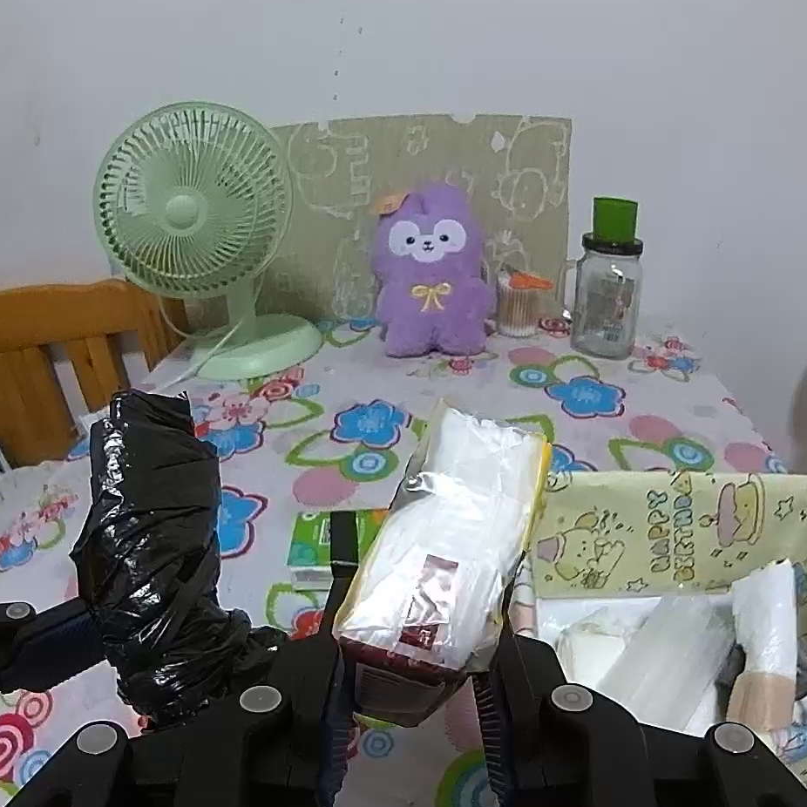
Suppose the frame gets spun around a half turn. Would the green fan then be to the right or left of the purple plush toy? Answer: Right.
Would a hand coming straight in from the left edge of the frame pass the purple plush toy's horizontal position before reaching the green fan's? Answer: No.
